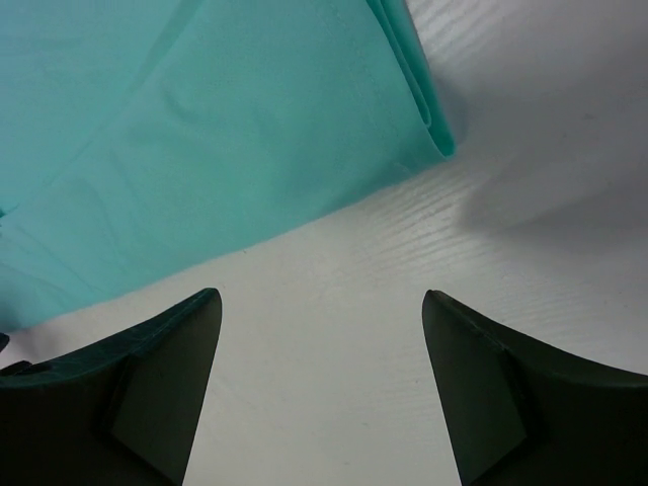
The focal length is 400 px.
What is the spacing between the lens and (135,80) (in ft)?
0.66

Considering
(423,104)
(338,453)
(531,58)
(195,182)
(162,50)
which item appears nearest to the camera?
(531,58)

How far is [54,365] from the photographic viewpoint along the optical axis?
78 millimetres

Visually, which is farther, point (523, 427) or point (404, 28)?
point (404, 28)

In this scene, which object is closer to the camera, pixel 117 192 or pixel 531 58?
pixel 531 58

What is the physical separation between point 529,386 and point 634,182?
3.95 inches

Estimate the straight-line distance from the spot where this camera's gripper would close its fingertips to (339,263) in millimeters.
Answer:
54

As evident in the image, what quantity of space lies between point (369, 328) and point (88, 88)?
0.20 metres

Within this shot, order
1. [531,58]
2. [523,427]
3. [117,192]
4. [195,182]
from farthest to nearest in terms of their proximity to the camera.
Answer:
[117,192] > [195,182] > [531,58] > [523,427]

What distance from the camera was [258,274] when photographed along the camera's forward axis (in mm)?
232

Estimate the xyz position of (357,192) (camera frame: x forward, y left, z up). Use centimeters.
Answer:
(17.6, -1.6, 2.1)

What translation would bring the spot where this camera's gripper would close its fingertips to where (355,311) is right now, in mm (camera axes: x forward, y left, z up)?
(64, -21, -18)

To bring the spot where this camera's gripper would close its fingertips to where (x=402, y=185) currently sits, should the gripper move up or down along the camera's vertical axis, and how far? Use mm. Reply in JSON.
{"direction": "up", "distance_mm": 42}

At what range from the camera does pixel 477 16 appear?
126mm

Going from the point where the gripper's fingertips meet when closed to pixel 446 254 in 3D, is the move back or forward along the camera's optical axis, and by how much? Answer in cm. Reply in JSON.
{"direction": "forward", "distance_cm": 2.4}

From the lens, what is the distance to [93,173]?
0.832 feet

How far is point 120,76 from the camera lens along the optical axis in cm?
20.4

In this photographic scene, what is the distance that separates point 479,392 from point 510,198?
8.4 cm

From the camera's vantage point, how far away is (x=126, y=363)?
3.18 inches

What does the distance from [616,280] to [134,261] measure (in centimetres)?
27.9

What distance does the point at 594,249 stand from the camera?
145mm

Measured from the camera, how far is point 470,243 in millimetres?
165

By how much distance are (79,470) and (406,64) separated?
0.478 feet

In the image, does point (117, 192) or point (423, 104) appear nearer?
point (423, 104)

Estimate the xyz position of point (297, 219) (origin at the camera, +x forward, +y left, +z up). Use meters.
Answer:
(0.198, 0.012, 0.011)

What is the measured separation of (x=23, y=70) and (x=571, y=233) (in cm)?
30.1

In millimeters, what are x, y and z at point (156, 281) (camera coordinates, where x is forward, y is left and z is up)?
(285, 119, -29)
